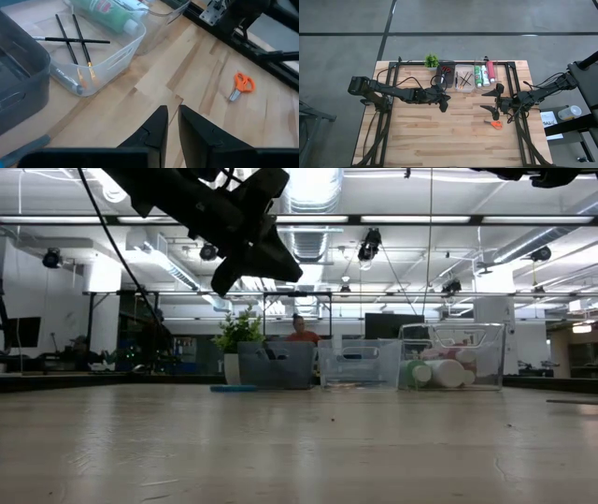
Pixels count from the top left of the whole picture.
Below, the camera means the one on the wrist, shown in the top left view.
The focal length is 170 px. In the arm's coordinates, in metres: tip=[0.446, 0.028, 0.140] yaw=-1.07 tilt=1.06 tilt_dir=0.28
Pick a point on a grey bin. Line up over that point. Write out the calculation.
Grey bin: at (9, 80)
Going straight down, the gripper lands at: (123, 165)
Offset right in the image ≈ -0.173 m
Offset up in the image ≈ 0.096 m
Image right, in the arm's axes = (cos(yaw), sin(yaw)) = (cos(-1.07), sin(-1.07)) = (0.480, -0.877)
Image up, in the arm's axes = (-sin(yaw), cos(yaw)) = (0.877, 0.480)
Move = offset right × image right + offset up × image up = -0.173 × (0.480, -0.877) + 0.096 × (0.877, 0.480) = (0.001, 0.198) m
Target = tip + move = (0.446, 0.028) + (0.001, 0.198) = (0.447, 0.226) m
Distance to move = √(0.001² + 0.198²) = 0.198 m
Lined up to begin with (within 0.02 m)? 0.198 ≥ 0.02, so no
